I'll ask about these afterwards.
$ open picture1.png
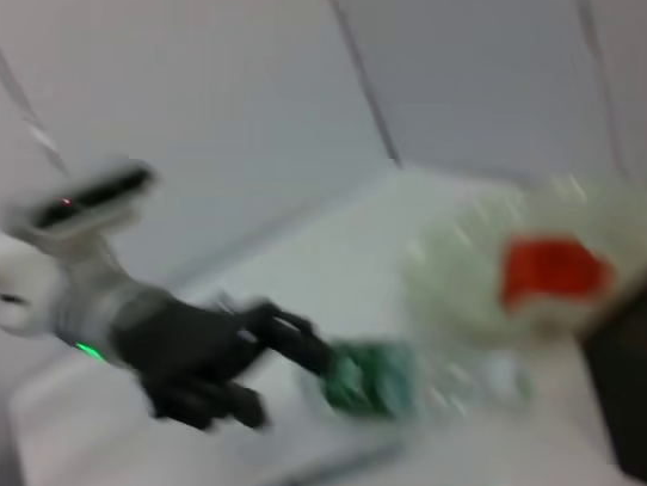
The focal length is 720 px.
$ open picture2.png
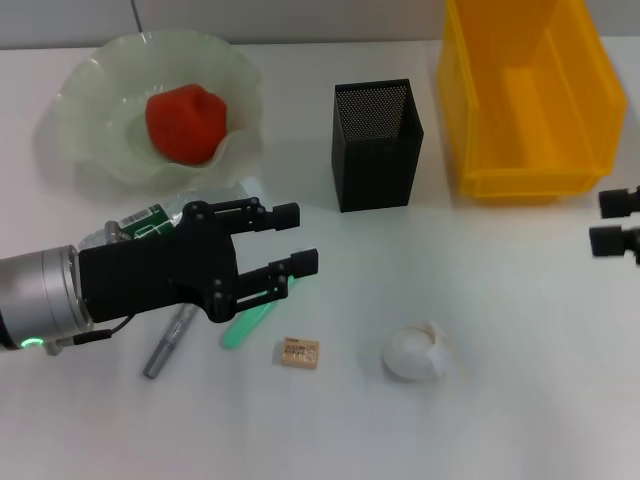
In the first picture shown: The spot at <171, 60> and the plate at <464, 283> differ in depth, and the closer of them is the plate at <464, 283>.
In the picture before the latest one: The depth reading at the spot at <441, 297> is 630 mm.
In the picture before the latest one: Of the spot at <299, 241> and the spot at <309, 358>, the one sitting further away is the spot at <299, 241>.
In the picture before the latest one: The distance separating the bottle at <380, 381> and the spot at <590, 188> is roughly 260 mm.
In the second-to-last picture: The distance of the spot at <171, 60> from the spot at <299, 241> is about 274 mm.
